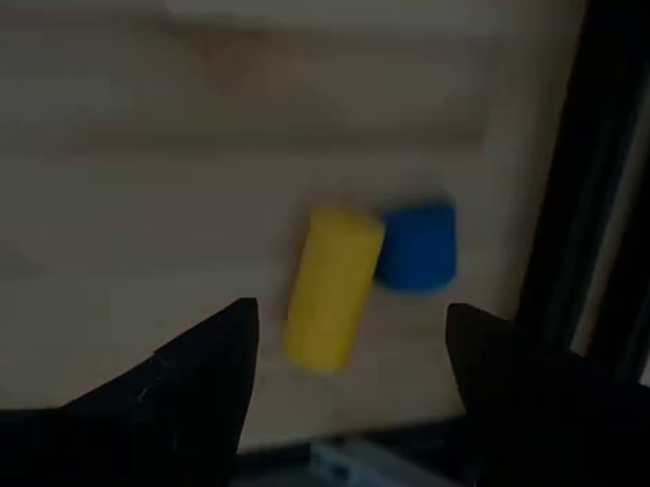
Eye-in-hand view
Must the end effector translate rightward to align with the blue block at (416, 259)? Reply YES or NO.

YES

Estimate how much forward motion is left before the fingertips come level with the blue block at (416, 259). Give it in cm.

8.0

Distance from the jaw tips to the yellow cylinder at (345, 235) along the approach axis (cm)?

6.6

